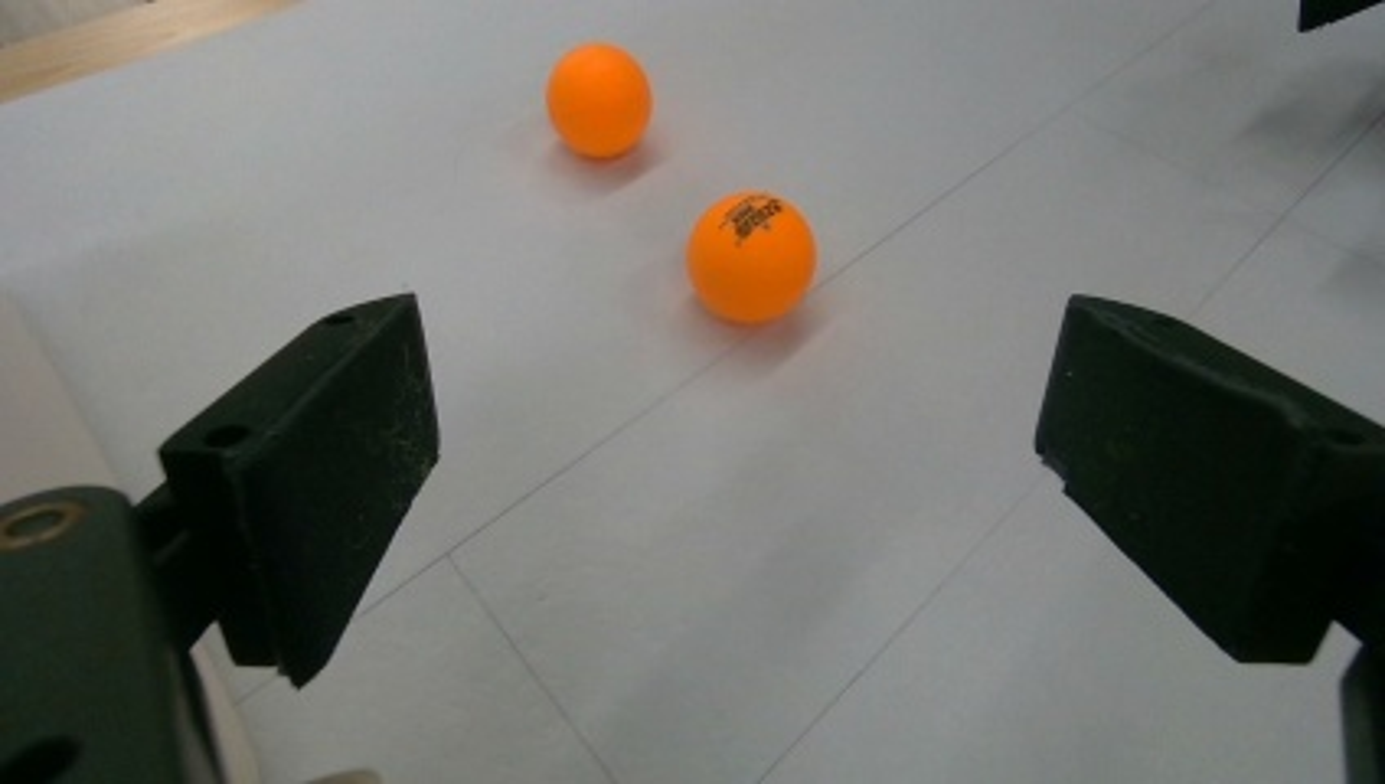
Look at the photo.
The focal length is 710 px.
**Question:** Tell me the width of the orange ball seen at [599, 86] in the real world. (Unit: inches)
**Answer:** Close to 1.5 inches.

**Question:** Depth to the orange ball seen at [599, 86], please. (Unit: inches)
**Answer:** It's 10.0 inches away.

